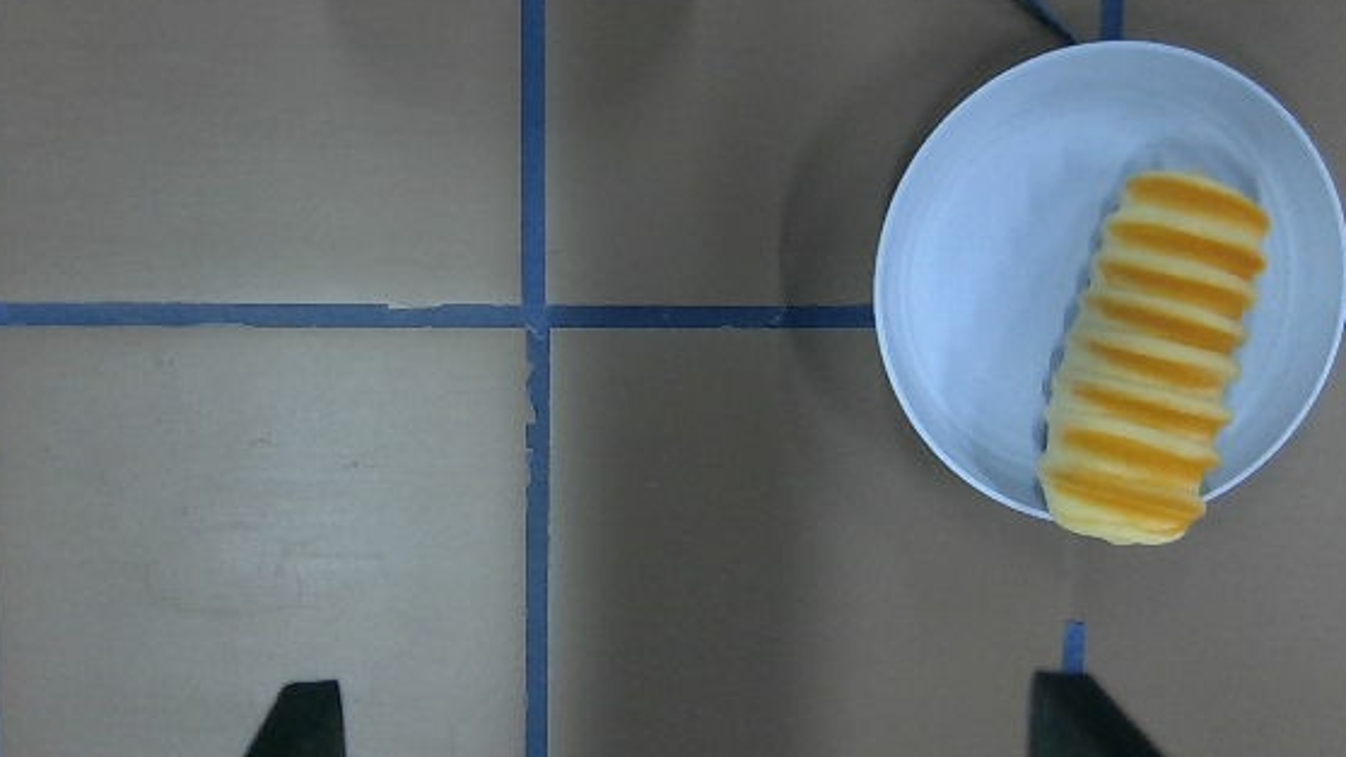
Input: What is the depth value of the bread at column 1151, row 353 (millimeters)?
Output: It's 436 millimeters away.
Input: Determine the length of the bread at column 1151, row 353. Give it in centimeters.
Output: It comes to about 14.8 centimeters.
